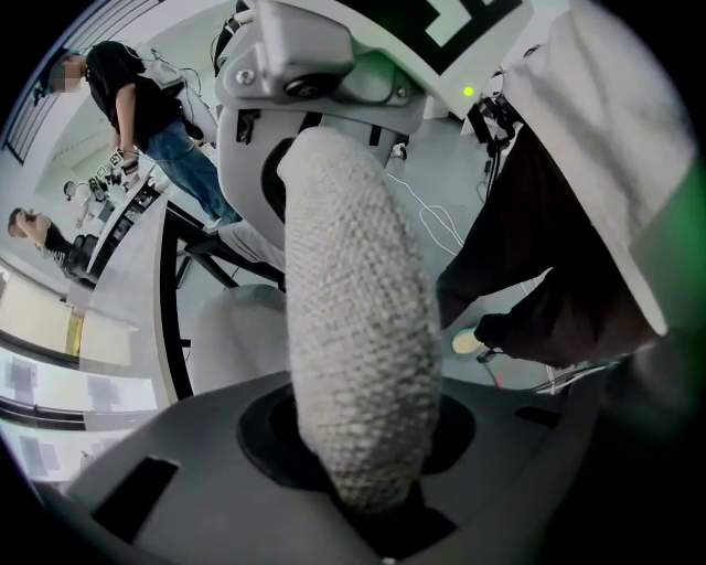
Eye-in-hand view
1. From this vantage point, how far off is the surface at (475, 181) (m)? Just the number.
1.145
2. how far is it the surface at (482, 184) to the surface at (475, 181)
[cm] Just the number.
6.6
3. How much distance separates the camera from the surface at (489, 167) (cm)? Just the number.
116.5
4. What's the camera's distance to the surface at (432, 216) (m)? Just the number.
1.059
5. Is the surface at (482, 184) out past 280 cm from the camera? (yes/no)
no
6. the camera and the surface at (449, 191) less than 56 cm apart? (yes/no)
no
